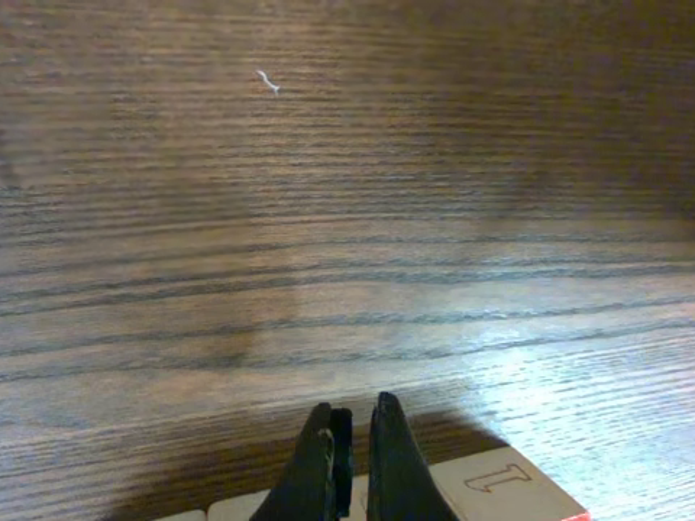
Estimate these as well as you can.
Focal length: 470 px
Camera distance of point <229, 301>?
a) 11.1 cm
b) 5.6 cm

a

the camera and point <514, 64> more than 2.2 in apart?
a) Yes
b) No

a

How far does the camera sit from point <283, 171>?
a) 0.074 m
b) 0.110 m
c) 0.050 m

b

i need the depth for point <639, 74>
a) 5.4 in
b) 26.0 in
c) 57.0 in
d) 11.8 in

a

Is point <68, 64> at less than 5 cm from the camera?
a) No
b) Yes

a

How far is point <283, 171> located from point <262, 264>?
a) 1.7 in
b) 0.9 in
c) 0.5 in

b

